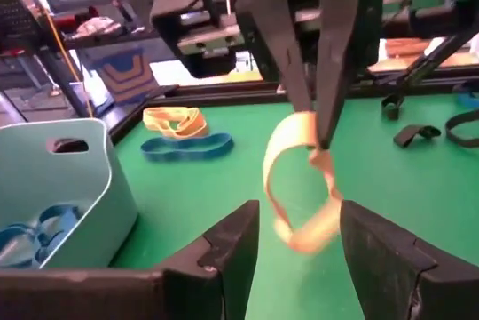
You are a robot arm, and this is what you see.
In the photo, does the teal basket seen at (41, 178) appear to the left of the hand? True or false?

True

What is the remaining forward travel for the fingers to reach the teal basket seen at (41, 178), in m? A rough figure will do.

The teal basket seen at (41, 178): 0.23 metres.

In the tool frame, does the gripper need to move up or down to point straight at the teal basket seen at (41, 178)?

The gripper should go down.

